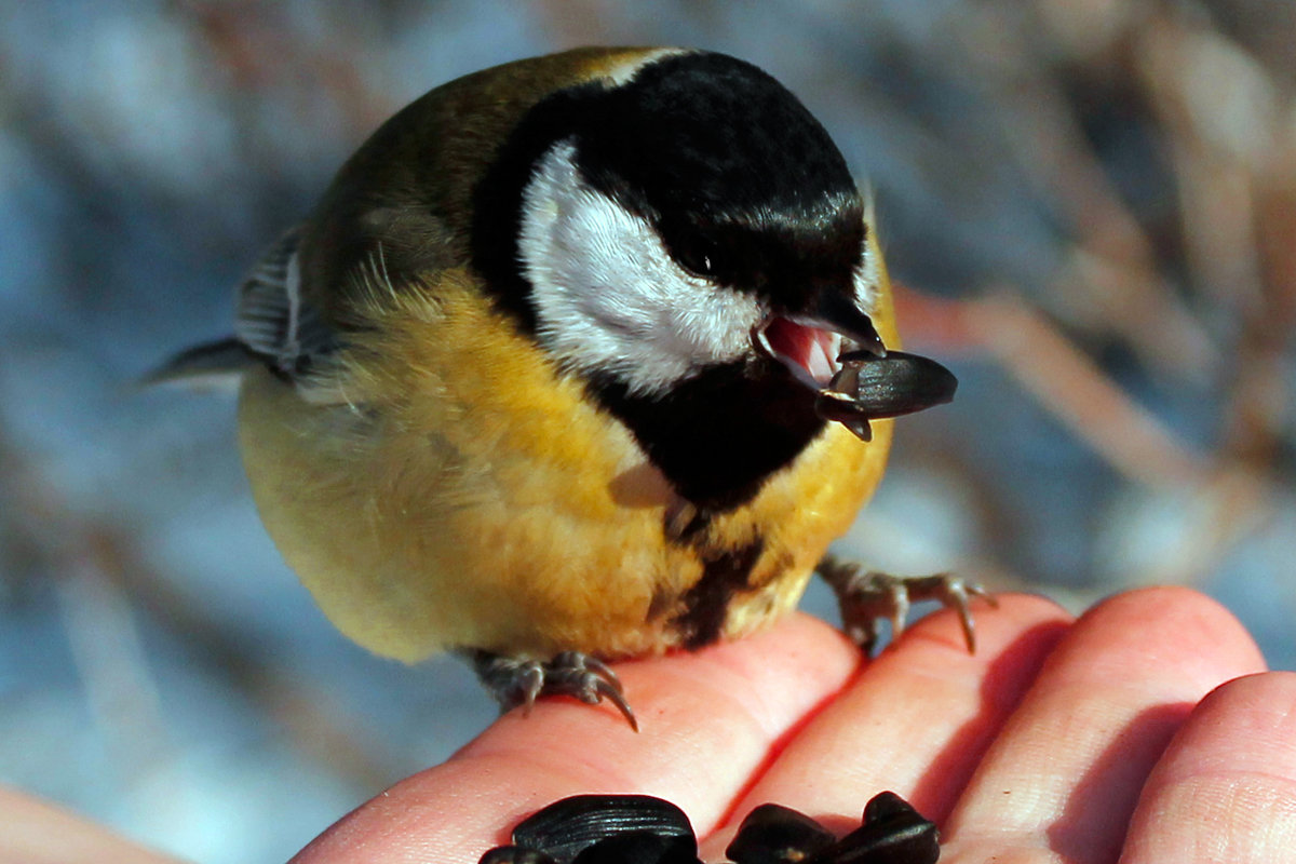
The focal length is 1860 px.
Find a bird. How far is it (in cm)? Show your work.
Pixel: (576, 372)
Endpoints: (245, 462), (887, 287)
Apparent size = sqrt((887 - 245)^2 + (462 - 287)^2) = 665 px
Real size: about 5.7 cm
Distance from the camera = focal length * real size / apparent size = 1860 * 5.7 / 665 = 15.9 cm
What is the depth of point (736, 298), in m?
0.146
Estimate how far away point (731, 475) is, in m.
0.158
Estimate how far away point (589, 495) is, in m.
0.156
